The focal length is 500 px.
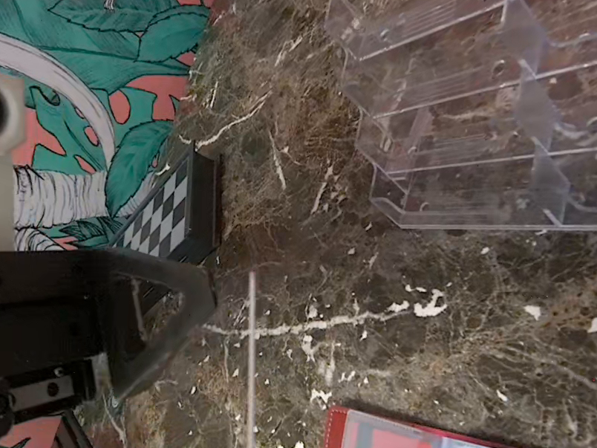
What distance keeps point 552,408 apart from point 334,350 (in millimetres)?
140

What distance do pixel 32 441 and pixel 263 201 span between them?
0.528 m

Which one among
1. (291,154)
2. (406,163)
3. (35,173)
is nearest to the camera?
(406,163)

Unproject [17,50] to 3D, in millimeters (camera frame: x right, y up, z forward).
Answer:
(-400, 228, 676)

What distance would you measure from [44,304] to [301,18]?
420 millimetres

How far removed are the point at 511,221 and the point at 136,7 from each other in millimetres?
700

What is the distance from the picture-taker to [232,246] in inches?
19.23

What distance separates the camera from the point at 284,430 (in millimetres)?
347

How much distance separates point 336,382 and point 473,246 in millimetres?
117

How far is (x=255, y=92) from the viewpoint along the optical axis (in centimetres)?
56.9

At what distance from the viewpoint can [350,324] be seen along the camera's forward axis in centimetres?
33.4

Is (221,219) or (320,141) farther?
(221,219)

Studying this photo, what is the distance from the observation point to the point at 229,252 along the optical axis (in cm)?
49.2

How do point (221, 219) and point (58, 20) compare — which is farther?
point (58, 20)

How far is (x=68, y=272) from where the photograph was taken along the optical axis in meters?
0.216

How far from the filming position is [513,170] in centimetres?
28.3

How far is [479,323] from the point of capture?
26.7 centimetres

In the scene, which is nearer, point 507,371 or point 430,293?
point 507,371

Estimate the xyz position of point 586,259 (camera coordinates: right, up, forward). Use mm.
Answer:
(127, -16, 239)

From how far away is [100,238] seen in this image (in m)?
0.750

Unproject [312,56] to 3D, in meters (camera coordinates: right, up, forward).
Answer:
(0.011, 0.151, 0.494)

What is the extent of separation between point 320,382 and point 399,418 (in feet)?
0.226

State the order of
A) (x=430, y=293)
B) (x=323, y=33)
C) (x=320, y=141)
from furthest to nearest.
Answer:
(x=323, y=33)
(x=320, y=141)
(x=430, y=293)
